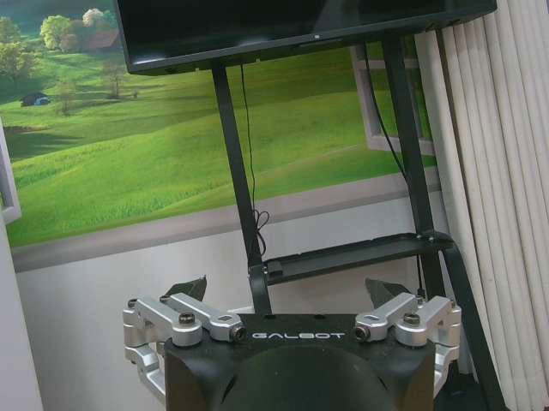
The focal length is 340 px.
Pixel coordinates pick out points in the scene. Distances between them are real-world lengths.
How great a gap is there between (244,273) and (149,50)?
706 mm

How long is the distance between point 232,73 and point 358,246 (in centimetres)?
67.9

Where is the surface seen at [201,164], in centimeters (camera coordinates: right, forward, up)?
(-22.6, 110.0, 14.2)

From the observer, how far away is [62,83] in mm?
1088

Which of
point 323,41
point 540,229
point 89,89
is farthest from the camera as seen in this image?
point 89,89

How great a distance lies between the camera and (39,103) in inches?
42.87

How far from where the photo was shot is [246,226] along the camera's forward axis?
96.9 centimetres

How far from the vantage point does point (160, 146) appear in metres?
1.097

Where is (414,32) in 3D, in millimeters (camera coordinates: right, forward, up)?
(401, 924, 487)

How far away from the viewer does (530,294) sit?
0.982 m

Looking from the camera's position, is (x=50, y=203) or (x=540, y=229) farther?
(x=50, y=203)

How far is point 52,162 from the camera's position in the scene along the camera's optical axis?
1.094 m

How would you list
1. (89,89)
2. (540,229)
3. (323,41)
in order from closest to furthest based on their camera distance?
(323,41) < (540,229) < (89,89)

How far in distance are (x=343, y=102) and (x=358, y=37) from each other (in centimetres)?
24.3

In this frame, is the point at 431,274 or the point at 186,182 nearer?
the point at 431,274

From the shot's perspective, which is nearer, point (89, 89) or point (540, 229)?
point (540, 229)

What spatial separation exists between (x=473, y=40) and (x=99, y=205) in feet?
4.094

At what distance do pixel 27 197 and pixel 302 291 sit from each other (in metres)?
0.961

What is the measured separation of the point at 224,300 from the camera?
111.7 centimetres

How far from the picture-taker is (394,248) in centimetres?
88.7

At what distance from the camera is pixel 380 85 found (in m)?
1.096

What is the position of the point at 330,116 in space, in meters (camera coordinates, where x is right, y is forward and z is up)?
(0.197, 1.099, 0.299)

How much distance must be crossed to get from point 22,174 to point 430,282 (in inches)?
52.79
